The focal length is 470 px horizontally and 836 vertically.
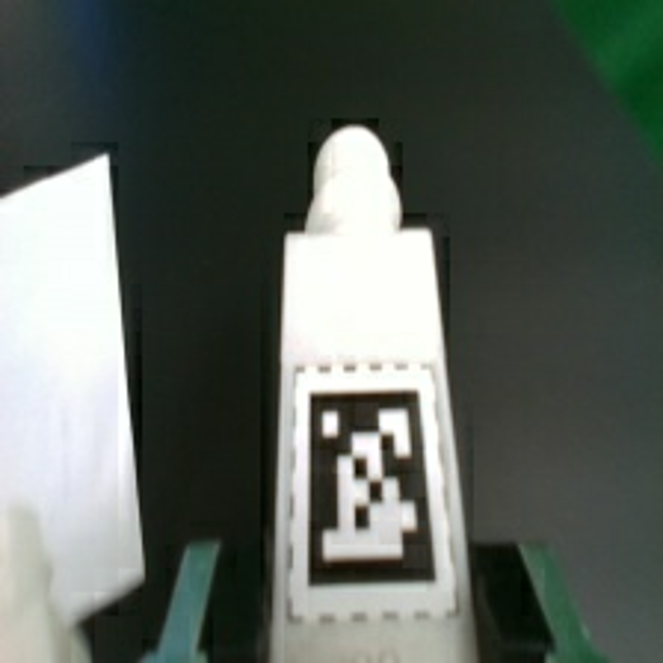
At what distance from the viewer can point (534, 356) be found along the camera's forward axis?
192 mm

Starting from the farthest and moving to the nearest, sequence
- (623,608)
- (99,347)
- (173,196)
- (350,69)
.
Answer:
(350,69), (173,196), (99,347), (623,608)

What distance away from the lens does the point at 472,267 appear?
207mm

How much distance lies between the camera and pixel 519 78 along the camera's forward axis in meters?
0.26

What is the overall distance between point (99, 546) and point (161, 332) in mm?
53

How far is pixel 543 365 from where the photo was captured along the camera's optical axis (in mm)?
190

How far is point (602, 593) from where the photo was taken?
16.0cm

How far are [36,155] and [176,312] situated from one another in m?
0.10

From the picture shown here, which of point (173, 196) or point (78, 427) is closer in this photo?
point (78, 427)

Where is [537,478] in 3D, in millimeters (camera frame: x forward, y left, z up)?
(173, -74, -32)

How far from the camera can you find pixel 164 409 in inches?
7.11

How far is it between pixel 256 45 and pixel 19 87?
0.12 m

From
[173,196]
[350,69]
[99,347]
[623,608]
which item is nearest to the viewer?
[623,608]

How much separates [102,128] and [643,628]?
261 mm

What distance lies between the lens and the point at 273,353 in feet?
0.62

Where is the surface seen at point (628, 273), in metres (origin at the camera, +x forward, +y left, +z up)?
(0.209, -0.130, 0.013)

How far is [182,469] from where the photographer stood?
172mm

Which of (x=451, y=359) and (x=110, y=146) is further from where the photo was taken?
(x=110, y=146)

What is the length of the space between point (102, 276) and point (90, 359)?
0.03 meters

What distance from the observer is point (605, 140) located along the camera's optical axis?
240mm

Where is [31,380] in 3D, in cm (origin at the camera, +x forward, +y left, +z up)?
(18.3, 11.9, -1.2)

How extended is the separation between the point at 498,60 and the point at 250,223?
149 millimetres
